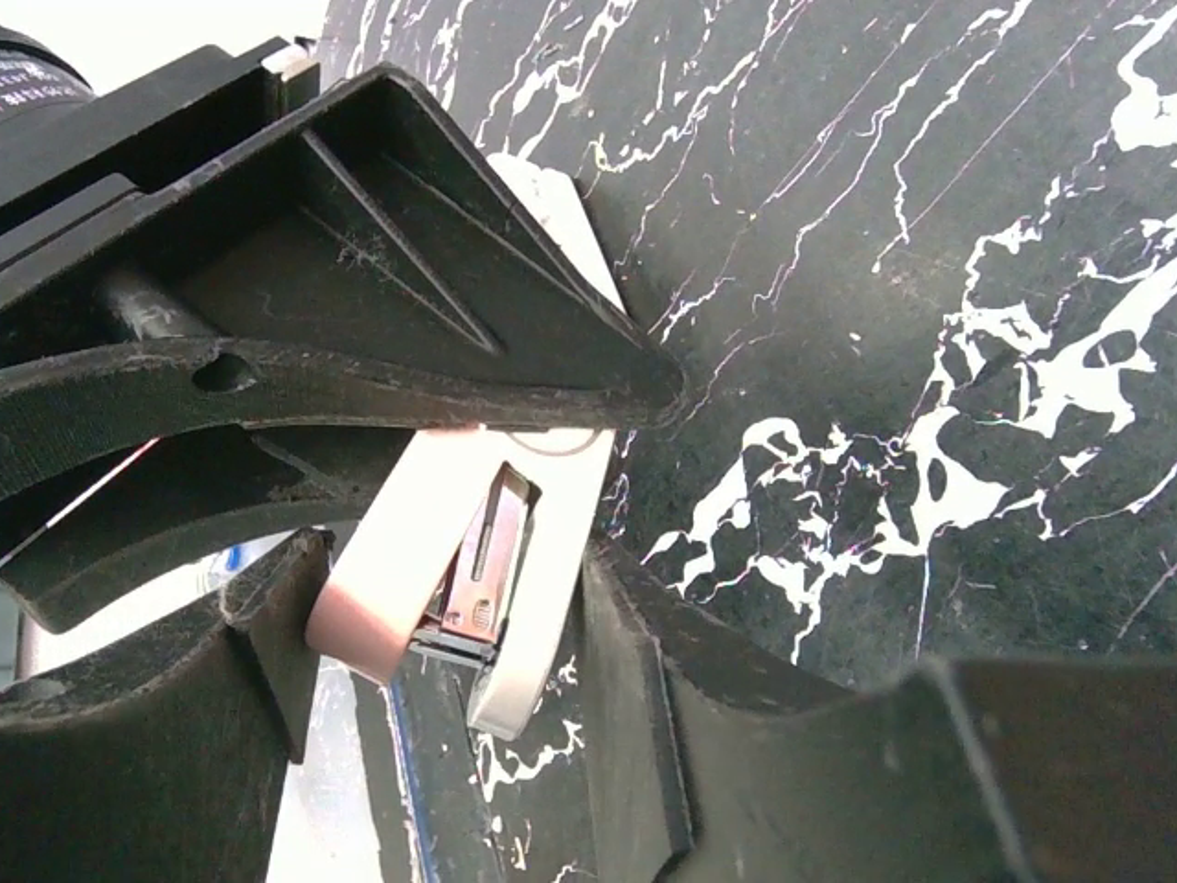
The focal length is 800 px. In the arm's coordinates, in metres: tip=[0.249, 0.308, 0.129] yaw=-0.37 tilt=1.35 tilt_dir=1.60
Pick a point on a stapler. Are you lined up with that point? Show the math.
Stapler: pixel (519, 554)
Going straight down, the gripper lands at: (834, 567)
Offset right in the picture ≈ 0.020 m, after correcting for the viewing angle (in raw pixels, the point is left of the landing spot)
Offset up in the picture ≈ -0.004 m
Picture right, in the arm's axes = (cos(yaw), sin(yaw)) = (cos(-0.37), sin(-0.37)) = (0.932, -0.362)
Picture up, in the arm's axes = (-sin(yaw), cos(yaw)) = (0.362, 0.932)
Move = offset right × picture right + offset up × picture up = 0.020 × (0.932, -0.362) + (-0.004) × (0.362, 0.932) = (0.017, -0.011) m
Target = tip + move = (0.249, 0.308) + (0.017, -0.011) = (0.266, 0.297) m
Distance to move = √(0.017² + (-0.011)²) = 0.02025 m
Lined up (within 0.02 m)? 0.02025 ≥ 0.02, so no
